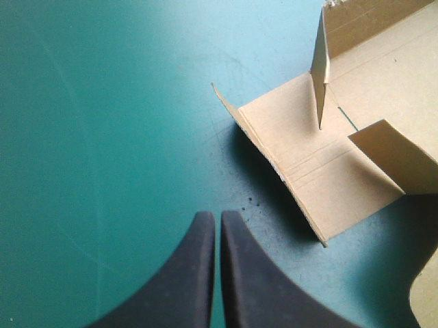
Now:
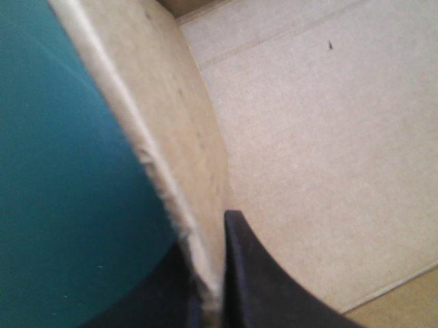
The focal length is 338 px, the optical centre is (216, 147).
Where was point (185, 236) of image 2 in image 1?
moved
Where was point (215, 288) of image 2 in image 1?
moved
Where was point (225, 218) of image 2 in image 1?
on the gripper
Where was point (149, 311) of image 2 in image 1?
on the gripper
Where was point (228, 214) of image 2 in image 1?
on the gripper
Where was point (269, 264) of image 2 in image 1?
on the gripper
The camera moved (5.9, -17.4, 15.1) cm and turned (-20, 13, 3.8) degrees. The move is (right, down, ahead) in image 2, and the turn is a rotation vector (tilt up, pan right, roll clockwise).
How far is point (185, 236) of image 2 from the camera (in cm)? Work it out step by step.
In image 1: it moved, so can't triangulate
Depth ~ 7.6 cm
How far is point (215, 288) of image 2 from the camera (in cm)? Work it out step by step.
In image 1: it moved, so can't triangulate
Depth ~ 7.7 cm
